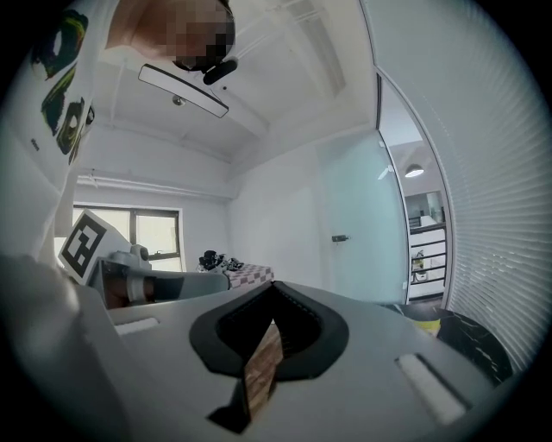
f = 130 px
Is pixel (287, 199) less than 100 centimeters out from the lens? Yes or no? no
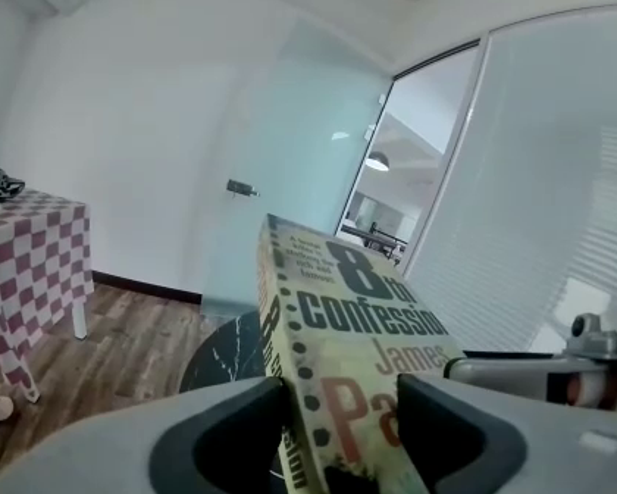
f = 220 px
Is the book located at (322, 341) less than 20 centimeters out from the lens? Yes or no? yes
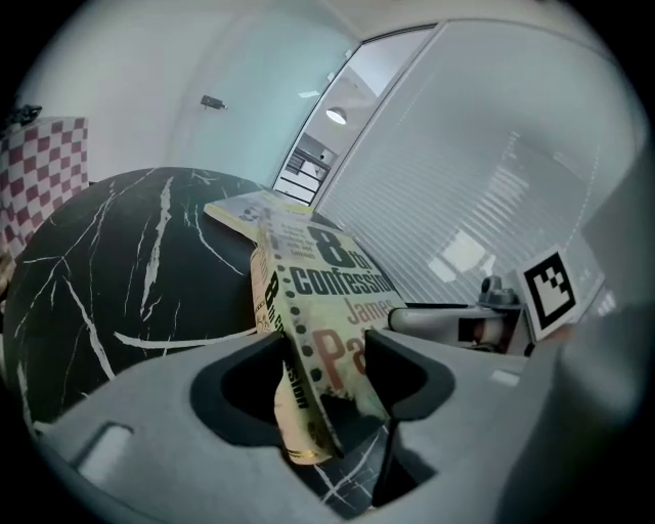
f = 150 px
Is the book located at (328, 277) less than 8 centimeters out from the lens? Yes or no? no
